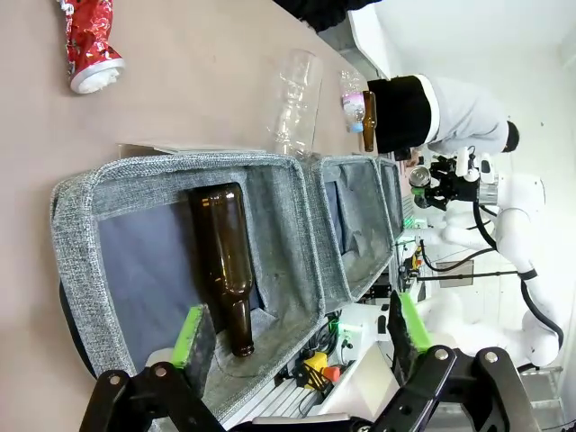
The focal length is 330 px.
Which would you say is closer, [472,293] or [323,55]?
[323,55]

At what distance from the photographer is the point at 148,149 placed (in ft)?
0.959

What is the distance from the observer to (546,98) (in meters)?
2.263

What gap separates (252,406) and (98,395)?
2.028ft

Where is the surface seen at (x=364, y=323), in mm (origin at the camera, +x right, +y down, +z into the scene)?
(233, 310, 936)

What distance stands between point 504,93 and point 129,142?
11.090 feet

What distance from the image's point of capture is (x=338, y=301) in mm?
468

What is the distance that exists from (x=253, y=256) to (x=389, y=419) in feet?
1.178

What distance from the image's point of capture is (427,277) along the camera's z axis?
2.318 m

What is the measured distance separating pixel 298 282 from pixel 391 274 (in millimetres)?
1612

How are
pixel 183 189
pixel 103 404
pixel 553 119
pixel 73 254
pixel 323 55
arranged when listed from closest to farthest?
pixel 103 404 → pixel 73 254 → pixel 183 189 → pixel 323 55 → pixel 553 119

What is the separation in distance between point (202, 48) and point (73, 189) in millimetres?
273

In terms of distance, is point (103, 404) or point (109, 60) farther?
point (109, 60)

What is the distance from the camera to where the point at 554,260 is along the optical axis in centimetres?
244.3

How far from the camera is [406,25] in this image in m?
2.321

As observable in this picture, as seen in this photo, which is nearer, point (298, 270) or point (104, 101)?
point (104, 101)

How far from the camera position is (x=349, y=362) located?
0.978 m

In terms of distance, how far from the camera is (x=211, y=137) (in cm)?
37.4

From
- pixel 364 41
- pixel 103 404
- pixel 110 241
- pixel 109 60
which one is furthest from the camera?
pixel 364 41

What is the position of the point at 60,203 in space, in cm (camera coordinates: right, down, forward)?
(-15.2, -1.2, 18.2)

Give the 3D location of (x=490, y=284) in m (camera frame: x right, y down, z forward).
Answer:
(1.956, 0.615, 2.687)

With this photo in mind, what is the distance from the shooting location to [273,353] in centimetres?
35.5

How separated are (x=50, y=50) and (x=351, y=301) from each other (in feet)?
1.560
